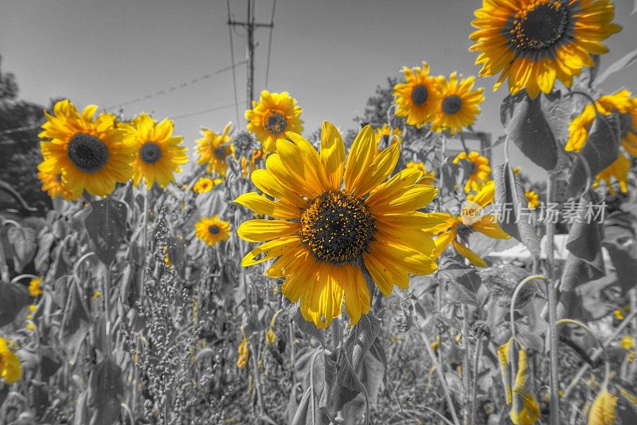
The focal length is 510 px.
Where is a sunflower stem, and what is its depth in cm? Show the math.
Pixel: (551, 308)
Edges: (551, 172), (556, 423)
Size in pixels = sqrt((556 - 551)**2 + (423 - 172)**2) = 251 px
Real size ~ 32.0 cm
Depth = focal length * real size / size in pixels = 510 * 32.0 / 251 = 65.0 cm
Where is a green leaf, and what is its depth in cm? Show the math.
Pixel: (513, 207)
Edges: (498, 165), (535, 258)
Size in pixels = sqrt((535 - 498)**2 + (258 - 165)**2) = 100 px
Real size ~ 12.1 cm
Depth = focal length * real size / size in pixels = 510 * 12.1 / 100 = 61.7 cm
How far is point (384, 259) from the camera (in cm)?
54.6
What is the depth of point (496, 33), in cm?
66.7
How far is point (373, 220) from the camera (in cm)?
55.4
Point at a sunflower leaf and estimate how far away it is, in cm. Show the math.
Pixel: (529, 129)
Edges: (509, 96), (552, 168)
Size in pixels = sqrt((552 - 509)**2 + (168 - 96)**2) = 84 px
Real size ~ 9.9 cm
Depth = focal length * real size / size in pixels = 510 * 9.9 / 84 = 60.1 cm
